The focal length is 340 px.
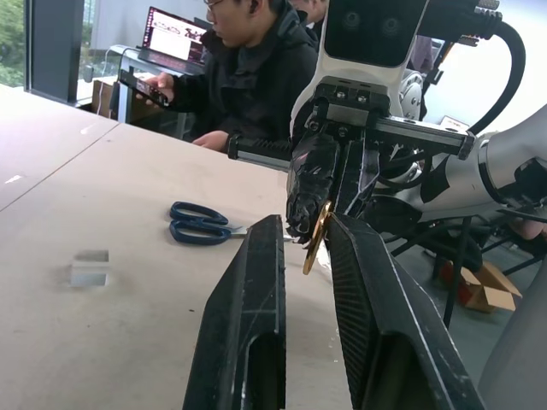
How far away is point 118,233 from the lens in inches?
14.24

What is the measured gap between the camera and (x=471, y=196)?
292mm

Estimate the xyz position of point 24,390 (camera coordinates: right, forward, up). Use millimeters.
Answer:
(-154, 206, -115)

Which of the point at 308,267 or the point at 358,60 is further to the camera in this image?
the point at 358,60

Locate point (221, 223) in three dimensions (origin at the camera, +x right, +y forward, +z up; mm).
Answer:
(-66, 432, -23)

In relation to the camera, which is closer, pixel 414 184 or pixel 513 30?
pixel 513 30

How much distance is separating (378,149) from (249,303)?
4.55 inches

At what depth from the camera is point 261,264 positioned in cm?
7.1

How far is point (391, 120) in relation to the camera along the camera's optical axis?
150 millimetres

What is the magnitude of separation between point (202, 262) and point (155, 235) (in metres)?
0.06

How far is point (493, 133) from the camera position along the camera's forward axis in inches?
11.29

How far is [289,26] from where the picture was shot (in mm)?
882

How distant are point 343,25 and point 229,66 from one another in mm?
843

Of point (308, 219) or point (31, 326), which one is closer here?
point (308, 219)

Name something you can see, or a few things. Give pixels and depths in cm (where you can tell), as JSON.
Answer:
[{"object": "coin", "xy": [316, 238]}, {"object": "person", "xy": [249, 69], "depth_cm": 89.6}]

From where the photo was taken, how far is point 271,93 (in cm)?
89.5

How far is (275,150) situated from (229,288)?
12.6cm

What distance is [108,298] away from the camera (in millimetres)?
286
